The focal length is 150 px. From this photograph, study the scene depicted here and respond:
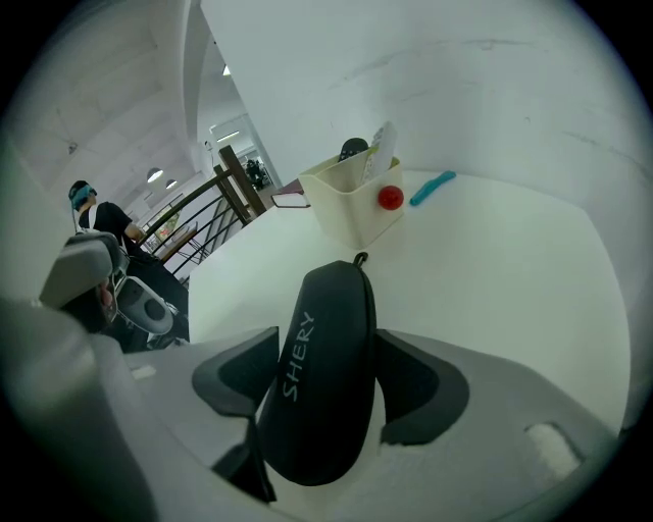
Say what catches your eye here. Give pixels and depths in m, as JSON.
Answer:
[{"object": "case", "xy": [321, 376], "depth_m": 0.083}]

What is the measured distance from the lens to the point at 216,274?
301 mm

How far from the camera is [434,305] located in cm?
12.2

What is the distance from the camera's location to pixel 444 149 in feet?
0.820

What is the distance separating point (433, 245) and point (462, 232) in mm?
49

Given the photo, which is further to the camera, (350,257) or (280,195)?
(280,195)

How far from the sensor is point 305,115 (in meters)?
0.428

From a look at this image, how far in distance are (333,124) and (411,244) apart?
46.3cm

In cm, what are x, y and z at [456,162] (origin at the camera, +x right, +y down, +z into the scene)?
(28.7, -21.0, 24.9)

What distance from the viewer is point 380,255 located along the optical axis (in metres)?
0.187

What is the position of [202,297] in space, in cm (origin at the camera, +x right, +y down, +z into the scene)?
(-25.7, 8.3, 26.1)

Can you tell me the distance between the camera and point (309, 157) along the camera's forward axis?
0.569 metres

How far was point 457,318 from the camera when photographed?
0.345 feet

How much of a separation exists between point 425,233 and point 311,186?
16.4 centimetres

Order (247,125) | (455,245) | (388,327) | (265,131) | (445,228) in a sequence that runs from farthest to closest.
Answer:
(247,125) > (265,131) > (445,228) > (455,245) > (388,327)

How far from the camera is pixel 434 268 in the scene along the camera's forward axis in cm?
14.7

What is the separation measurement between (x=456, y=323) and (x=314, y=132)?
63.7 cm

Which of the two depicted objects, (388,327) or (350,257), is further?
(350,257)
